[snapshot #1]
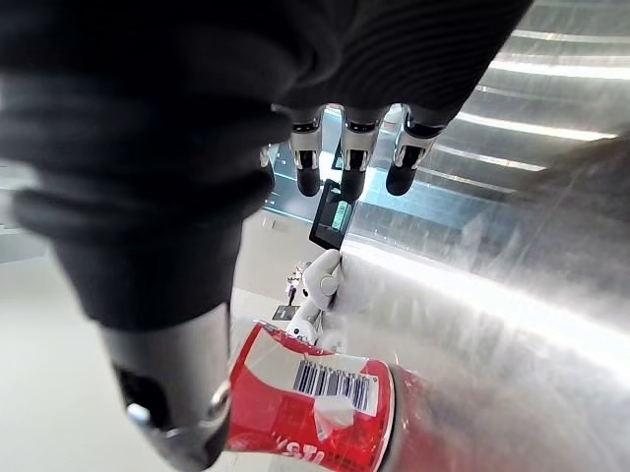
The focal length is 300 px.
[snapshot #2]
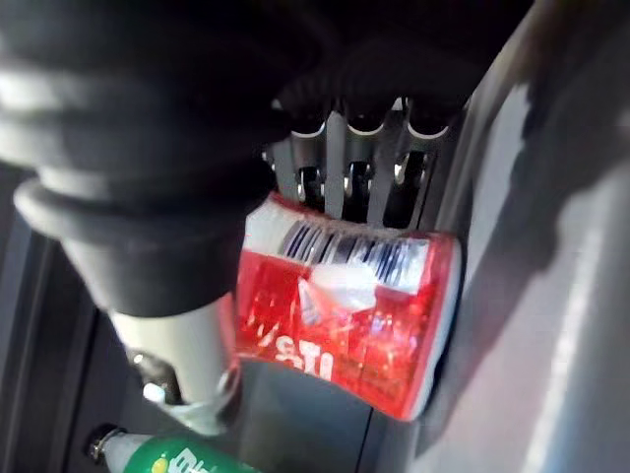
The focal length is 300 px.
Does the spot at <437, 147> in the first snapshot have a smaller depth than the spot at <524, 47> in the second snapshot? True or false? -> false
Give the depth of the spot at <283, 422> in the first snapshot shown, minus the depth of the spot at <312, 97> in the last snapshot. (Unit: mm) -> 63 millimetres
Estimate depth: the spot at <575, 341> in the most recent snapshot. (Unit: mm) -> 45 millimetres
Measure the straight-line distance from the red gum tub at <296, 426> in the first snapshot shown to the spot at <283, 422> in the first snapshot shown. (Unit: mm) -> 8 millimetres
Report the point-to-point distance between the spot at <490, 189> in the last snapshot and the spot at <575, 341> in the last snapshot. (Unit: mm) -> 81 millimetres
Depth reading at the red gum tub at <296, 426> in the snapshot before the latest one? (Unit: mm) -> 155 millimetres
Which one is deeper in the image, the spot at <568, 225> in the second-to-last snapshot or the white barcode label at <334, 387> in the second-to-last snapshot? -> the white barcode label at <334, 387> in the second-to-last snapshot
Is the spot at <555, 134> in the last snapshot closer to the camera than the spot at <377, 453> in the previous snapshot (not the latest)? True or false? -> true
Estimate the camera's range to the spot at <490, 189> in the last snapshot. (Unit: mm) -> 112 millimetres
